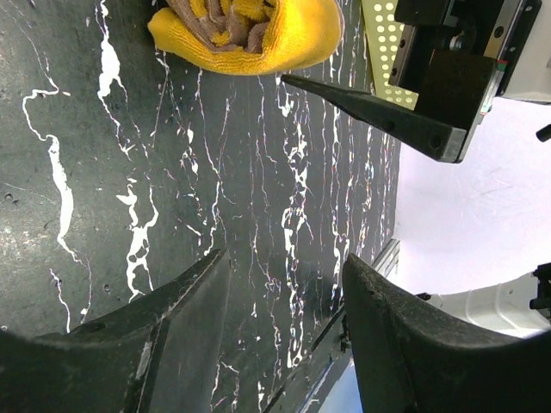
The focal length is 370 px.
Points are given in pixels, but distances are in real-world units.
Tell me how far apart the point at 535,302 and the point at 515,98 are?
0.36m

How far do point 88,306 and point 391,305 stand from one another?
0.568ft

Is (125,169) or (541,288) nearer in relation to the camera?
(125,169)

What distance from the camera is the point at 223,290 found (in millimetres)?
134

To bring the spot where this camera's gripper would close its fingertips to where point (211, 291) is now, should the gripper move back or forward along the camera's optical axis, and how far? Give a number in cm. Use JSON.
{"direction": "back", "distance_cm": 3.6}

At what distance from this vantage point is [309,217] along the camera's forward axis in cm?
43.9

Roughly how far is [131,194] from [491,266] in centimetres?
87.1

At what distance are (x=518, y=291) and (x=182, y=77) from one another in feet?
1.59

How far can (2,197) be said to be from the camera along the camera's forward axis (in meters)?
0.16

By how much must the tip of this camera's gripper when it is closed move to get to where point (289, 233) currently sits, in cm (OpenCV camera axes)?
(1.2, 0.9, 25.0)

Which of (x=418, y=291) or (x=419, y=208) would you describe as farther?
(x=418, y=291)

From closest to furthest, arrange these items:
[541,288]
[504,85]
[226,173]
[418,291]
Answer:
1. [504,85]
2. [226,173]
3. [541,288]
4. [418,291]

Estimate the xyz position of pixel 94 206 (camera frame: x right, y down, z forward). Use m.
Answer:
(-0.094, 0.000, 0.196)

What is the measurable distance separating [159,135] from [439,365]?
0.695 feet

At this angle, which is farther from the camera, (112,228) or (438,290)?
(438,290)

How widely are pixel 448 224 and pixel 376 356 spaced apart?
0.87m

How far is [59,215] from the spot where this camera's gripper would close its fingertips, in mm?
113

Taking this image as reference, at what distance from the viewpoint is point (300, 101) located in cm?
38.2

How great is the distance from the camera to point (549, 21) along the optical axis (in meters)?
0.17

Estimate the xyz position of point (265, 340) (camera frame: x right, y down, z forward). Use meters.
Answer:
(-0.010, 0.138, 0.383)

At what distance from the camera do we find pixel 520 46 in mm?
187

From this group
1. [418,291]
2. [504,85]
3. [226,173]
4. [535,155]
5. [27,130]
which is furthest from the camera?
[418,291]

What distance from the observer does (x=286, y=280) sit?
408mm

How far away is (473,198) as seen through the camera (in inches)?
32.06

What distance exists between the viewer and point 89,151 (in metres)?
0.19

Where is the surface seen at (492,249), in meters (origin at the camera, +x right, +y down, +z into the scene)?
(0.497, 0.100, 0.830)

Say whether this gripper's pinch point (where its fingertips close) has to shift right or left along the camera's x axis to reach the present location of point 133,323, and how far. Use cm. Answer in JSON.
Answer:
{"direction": "left", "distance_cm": 3.2}
